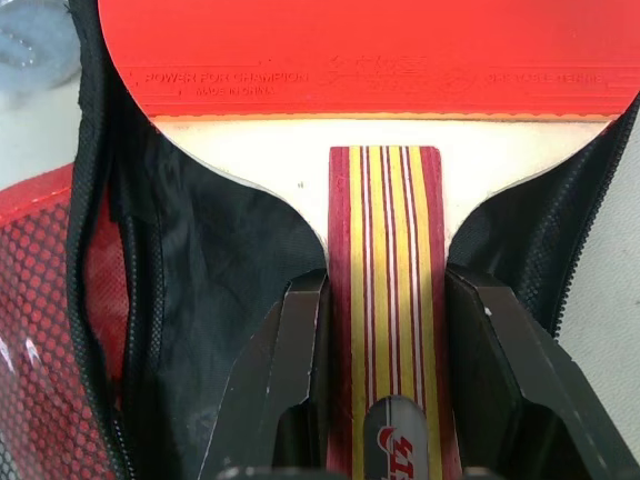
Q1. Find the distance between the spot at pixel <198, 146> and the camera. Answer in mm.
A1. 103

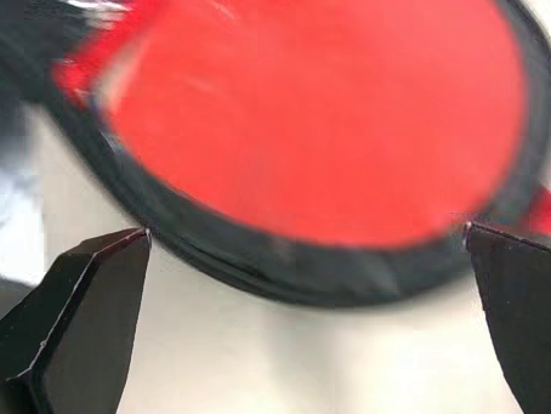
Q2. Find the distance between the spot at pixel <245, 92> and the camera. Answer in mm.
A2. 173

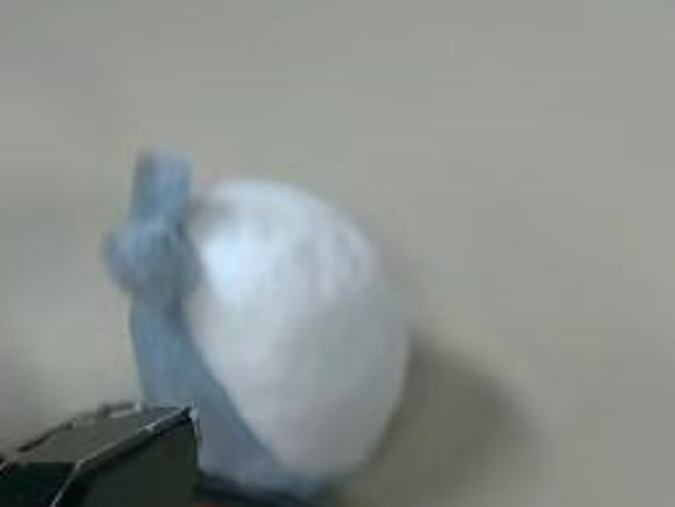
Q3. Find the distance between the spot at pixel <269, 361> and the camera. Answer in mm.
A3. 240

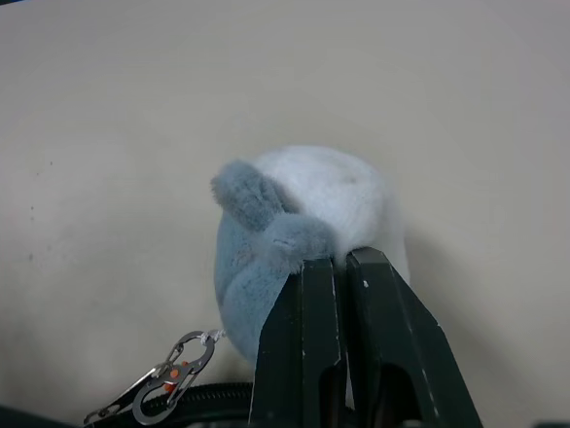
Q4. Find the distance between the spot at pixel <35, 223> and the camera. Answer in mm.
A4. 203

